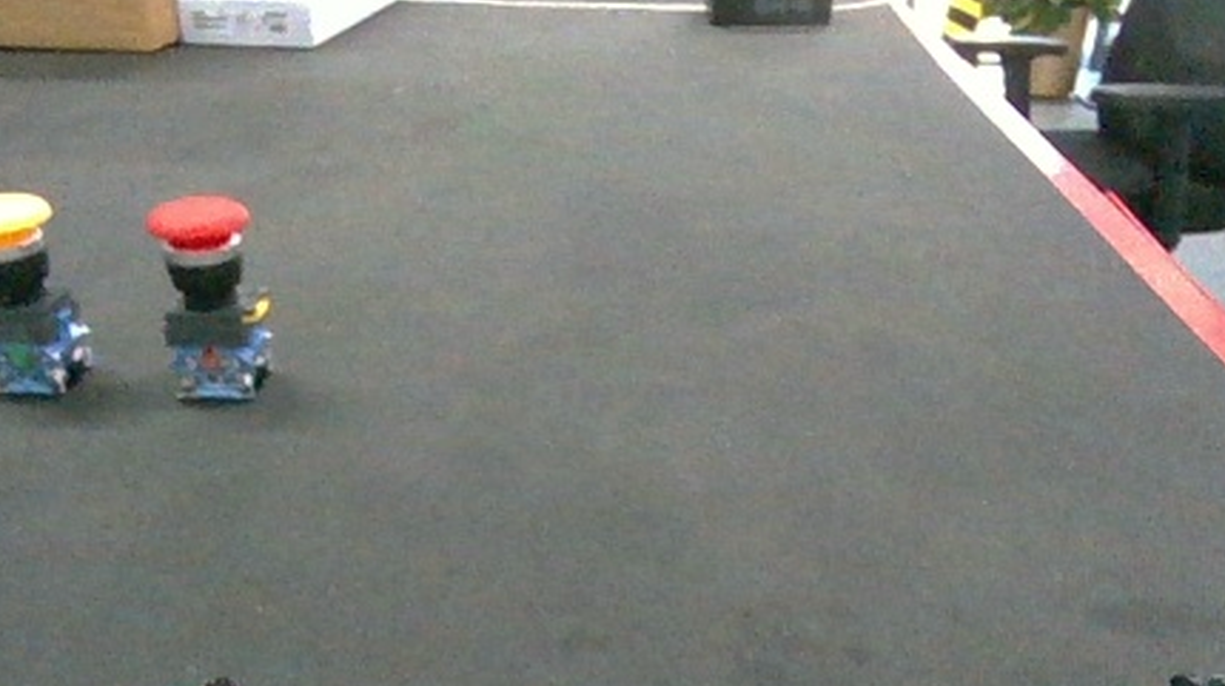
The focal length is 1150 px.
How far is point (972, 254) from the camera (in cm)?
67.0
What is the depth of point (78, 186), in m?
0.748
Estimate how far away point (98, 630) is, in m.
0.356
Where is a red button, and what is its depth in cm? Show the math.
Pixel: (195, 220)
Edge pixels: (146, 223), (249, 223)
Span in pixels = 249 - 146 = 103 px
Physical span ≈ 3.8 cm
Distance from the camera = focal length * physical span / span in pixels = 1150 * 3.8 / 103 = 42.4 cm
